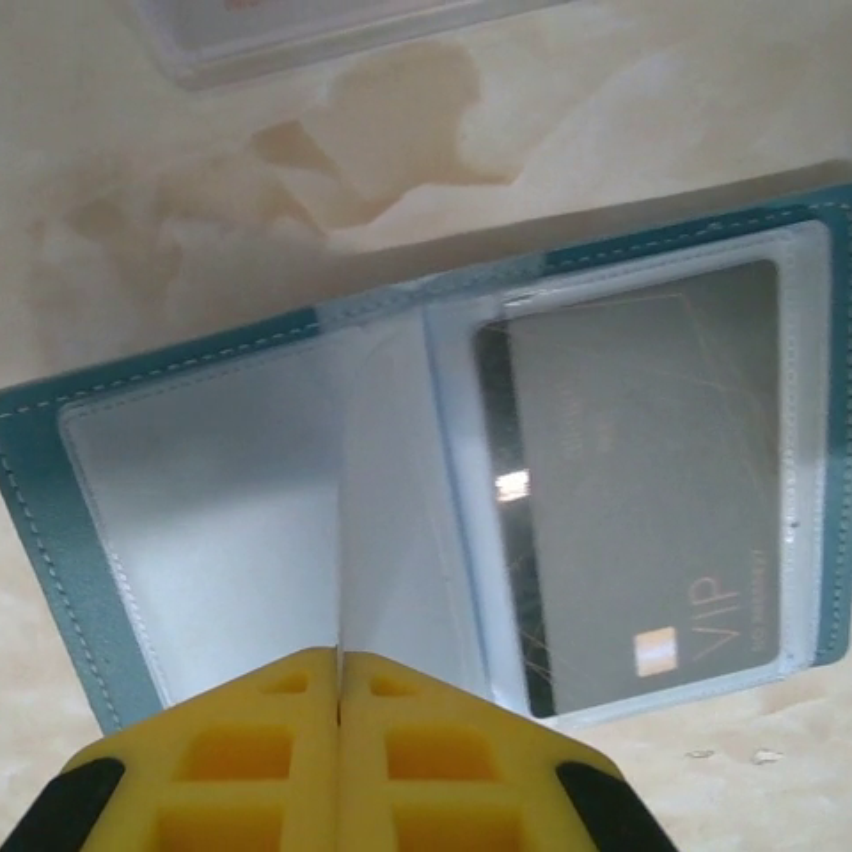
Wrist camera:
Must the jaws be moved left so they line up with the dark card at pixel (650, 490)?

no

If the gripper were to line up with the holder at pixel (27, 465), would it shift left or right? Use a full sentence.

To bring the tool in line with the holder at pixel (27, 465), nudge it left.

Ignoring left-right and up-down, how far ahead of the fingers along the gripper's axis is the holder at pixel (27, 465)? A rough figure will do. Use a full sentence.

Counting only the direction the gripper points, the holder at pixel (27, 465) is ahead of the jaw tips by 0.05 m.

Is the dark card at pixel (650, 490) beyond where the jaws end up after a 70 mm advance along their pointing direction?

no

